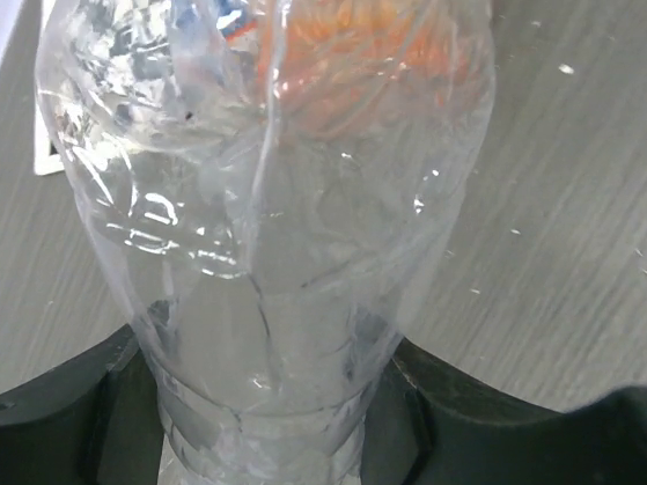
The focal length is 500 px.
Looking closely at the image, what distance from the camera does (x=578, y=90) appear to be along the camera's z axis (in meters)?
0.249

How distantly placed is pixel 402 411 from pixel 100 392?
0.169ft

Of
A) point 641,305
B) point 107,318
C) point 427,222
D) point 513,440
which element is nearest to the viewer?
point 513,440

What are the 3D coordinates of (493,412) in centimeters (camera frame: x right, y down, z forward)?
(2.3, 2.4, 7.2)

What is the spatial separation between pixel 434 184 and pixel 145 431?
0.198m

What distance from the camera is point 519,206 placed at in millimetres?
255

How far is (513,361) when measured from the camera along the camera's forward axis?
0.814ft

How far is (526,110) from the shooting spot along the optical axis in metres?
0.258

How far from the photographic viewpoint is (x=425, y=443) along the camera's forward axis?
0.077m

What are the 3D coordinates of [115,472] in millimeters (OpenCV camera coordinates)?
(-38, 42, 85)

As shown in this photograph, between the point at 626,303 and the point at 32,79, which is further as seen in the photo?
the point at 32,79

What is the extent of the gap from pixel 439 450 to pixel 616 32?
0.800ft

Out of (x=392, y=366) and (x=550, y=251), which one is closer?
(x=392, y=366)

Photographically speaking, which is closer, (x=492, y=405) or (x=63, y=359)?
(x=492, y=405)

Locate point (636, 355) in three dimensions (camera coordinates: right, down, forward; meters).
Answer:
(0.133, 0.049, 0.227)

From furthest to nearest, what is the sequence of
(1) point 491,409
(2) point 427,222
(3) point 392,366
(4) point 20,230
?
(4) point 20,230
(2) point 427,222
(3) point 392,366
(1) point 491,409

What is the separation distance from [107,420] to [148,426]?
33 millimetres

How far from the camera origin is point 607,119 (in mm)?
243

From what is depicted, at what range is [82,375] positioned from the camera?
3.33 inches

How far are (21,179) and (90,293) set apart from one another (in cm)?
15.7

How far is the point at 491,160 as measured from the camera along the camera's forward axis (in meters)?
0.263

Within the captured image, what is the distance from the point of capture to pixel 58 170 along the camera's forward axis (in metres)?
0.428

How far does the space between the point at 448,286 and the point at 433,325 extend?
0.072 ft
